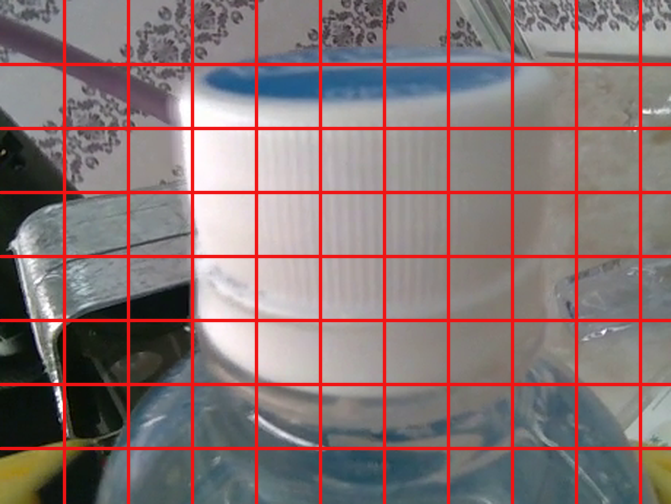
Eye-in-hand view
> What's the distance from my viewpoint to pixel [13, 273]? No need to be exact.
Approximately 16 centimetres.
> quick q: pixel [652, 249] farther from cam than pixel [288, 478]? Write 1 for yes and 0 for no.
1
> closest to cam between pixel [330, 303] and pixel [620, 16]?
Pixel [330, 303].
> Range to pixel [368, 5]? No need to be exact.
Approximately 74 centimetres.
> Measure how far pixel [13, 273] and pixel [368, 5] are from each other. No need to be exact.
Approximately 67 centimetres.
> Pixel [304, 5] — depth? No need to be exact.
Approximately 70 centimetres.
